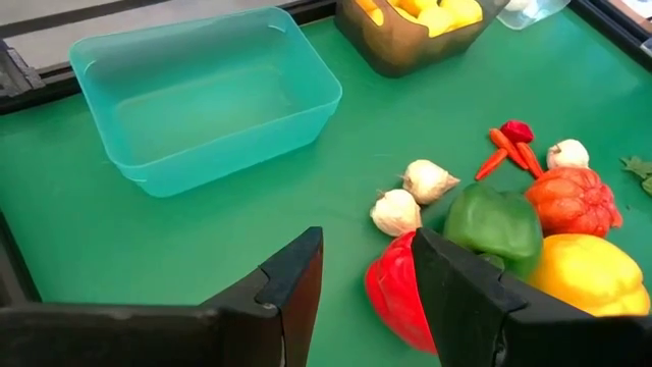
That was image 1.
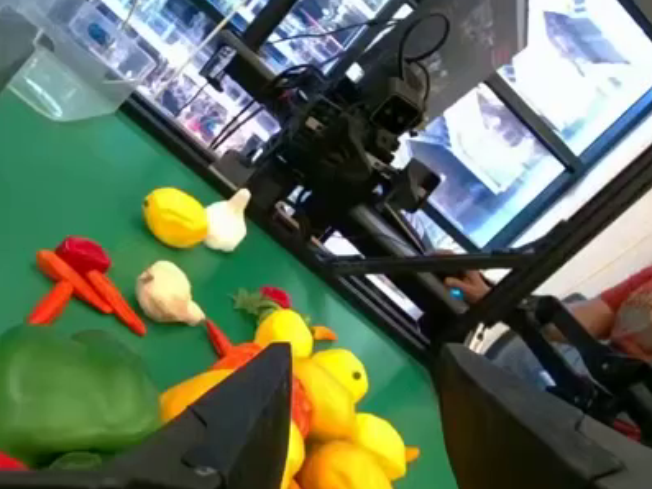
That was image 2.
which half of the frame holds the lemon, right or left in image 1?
right
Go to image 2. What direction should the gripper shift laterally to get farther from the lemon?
right
